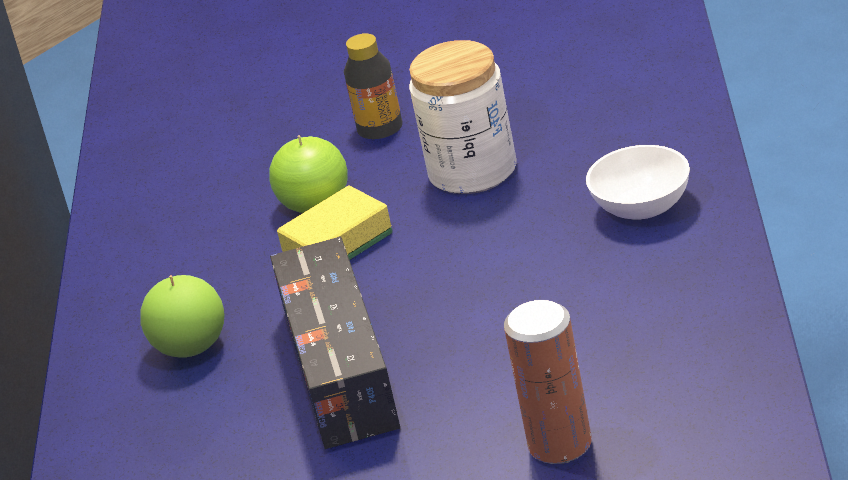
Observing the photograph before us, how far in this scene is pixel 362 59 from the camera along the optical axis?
242.6 cm

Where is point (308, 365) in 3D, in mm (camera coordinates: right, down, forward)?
(-97, 105, 2065)

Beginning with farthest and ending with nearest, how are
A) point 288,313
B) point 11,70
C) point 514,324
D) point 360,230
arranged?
point 11,70 > point 360,230 > point 288,313 > point 514,324

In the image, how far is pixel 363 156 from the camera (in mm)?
2446

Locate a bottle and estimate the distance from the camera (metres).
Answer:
(371,89), 2.436 metres

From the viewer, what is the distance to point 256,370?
2185 millimetres

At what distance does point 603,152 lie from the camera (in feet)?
7.79

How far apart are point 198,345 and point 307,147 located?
0.839ft

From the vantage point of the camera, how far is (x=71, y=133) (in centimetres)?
449.2

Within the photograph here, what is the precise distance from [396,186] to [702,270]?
350mm

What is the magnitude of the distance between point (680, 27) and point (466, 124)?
1.133 ft

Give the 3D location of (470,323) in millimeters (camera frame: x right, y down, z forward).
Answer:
(41, 74, 2186)

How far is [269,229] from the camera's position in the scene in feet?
7.77

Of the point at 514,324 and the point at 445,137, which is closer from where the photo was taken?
the point at 514,324

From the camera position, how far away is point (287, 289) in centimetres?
216.2

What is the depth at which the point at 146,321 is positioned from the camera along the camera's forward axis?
7.187 ft

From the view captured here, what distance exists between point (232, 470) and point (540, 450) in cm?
26.9

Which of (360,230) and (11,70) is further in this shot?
(11,70)

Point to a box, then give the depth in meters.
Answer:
(335, 343), 2.083 meters
